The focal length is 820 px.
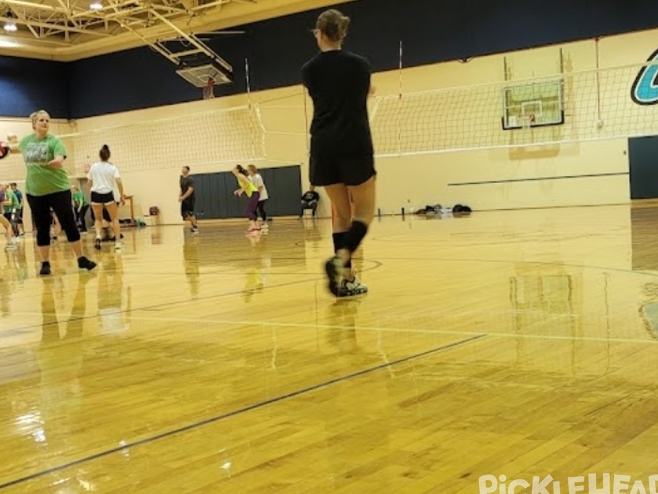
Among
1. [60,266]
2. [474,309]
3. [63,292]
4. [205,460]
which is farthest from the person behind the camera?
[60,266]

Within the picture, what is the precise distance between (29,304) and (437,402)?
3813 mm

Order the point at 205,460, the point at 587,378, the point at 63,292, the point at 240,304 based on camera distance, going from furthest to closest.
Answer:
1. the point at 63,292
2. the point at 240,304
3. the point at 587,378
4. the point at 205,460

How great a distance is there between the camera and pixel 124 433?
219 cm

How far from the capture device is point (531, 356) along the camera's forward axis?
2907mm

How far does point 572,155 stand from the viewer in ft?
63.1

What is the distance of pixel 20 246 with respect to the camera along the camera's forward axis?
15.1 metres

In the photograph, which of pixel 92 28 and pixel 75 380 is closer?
pixel 75 380

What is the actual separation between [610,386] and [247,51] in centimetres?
2227

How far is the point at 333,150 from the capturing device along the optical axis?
15.6ft

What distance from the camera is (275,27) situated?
75.6ft

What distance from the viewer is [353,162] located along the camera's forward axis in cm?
474

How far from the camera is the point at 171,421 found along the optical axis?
2.29 meters

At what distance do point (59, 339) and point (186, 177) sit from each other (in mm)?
15398

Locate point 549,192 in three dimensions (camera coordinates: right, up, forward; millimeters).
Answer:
(5222, 1280, 19598)

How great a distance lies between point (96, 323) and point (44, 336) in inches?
15.5

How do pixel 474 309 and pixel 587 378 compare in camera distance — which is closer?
pixel 587 378

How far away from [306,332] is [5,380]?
129 centimetres

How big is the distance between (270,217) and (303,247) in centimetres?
1382

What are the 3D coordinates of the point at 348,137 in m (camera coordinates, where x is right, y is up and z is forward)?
(0.11, 0.63, 4.75)

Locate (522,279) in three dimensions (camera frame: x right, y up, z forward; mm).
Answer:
(1234, -208, 5247)

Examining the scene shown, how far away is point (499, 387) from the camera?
2.50 metres

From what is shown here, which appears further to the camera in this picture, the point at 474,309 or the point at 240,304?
the point at 240,304
